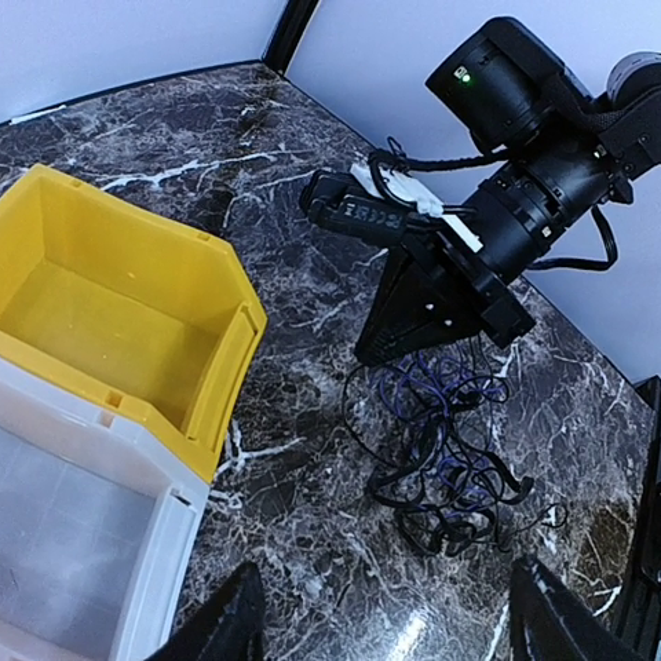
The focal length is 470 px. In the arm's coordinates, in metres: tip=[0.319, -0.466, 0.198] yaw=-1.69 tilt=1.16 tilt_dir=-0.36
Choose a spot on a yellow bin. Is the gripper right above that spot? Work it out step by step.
Yellow bin: pixel (124, 306)
Where the gripper would land: (233, 618)
Gap right in the picture ≈ -0.105 m
Gap up in the picture ≈ 0.180 m
Picture right, in the arm's axes = (cos(yaw), sin(yaw)) = (cos(-1.69), sin(-1.69)) = (-0.119, -0.993)
Picture up, in the arm's axes = (-sin(yaw), cos(yaw)) = (0.993, -0.119)
Move = gap right × picture right + gap up × picture up = -0.105 × (-0.119, -0.993) + 0.180 × (0.993, -0.119) = (0.191, 0.083) m
Target = tip + move = (0.319, -0.466) + (0.191, 0.083) = (0.510, -0.383) m
Length of the move = √(0.191² + 0.083²) = 0.208 m
Lined up (within 0.02 m)? 0.208 ≥ 0.02, so no
